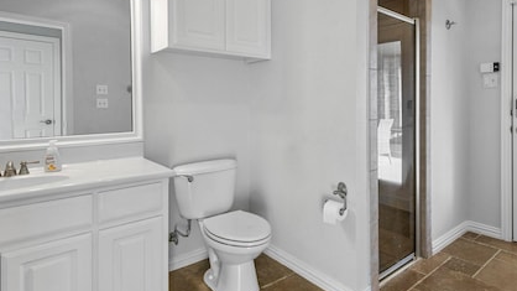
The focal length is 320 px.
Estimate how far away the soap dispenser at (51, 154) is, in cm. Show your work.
Endpoints: (53, 139), (53, 172)
True size ≈ 17.6 cm
Apparent size = 172 − 139 = 33 px
Distance = focal length × true size / apparent size = 320 × 17.6 / 33 = 170.7 cm
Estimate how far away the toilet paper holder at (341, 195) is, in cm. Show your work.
Endpoints: (340, 181), (340, 215)
True size ≈ 20.2 cm
Apparent size = 215 − 181 = 34 px
Distance = focal length × true size / apparent size = 320 × 20.2 / 34 = 190.1 cm
